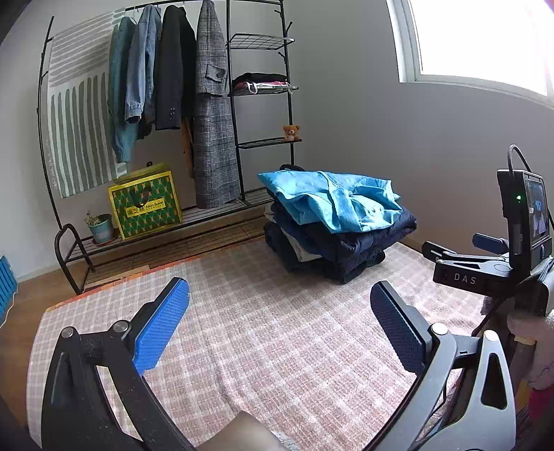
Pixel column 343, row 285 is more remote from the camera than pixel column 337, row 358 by 166 mm.
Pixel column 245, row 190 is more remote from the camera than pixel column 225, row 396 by 1201 mm.
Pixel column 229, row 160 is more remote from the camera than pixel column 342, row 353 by 651 mm.
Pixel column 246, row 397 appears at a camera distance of 252 mm.
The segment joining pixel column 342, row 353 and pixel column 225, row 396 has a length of 202 mm.
